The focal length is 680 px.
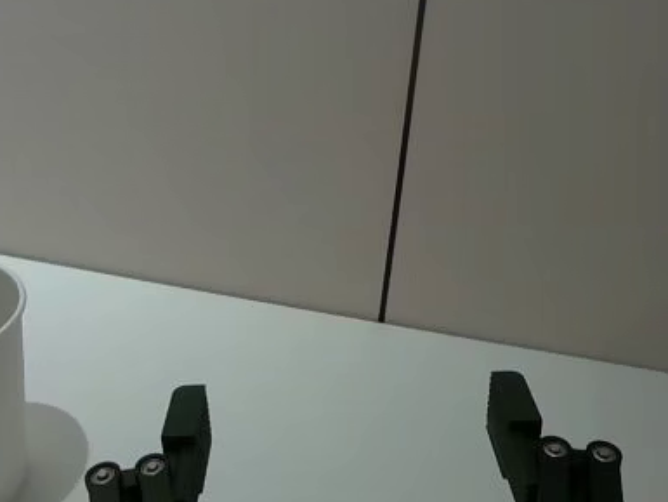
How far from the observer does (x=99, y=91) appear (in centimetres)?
52.2

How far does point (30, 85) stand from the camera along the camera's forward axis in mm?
532

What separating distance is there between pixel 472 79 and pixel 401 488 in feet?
0.896

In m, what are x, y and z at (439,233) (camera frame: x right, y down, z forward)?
(0.082, -0.014, 0.527)

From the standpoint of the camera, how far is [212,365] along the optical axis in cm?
51.0

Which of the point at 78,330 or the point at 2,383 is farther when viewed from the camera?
the point at 78,330

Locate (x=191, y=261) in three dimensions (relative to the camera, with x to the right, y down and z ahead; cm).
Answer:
(-12.1, 0.8, 58.3)

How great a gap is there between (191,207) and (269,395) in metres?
0.168

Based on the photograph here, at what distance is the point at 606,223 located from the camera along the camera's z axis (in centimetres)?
49.8

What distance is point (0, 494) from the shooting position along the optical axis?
0.386 metres

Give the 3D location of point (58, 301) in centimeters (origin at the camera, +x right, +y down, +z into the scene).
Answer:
(-22.5, 4.0, 56.1)

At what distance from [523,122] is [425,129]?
68mm

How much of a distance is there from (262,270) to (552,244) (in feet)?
0.764

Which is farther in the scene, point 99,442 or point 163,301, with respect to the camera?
point 163,301

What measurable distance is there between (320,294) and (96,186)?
207 millimetres

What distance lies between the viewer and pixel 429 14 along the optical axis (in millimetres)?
450

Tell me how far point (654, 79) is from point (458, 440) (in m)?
0.275

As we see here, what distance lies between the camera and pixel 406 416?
485 millimetres

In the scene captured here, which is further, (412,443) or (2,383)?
(412,443)

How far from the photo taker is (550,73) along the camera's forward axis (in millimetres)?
454

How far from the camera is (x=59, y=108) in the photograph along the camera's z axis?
537 mm
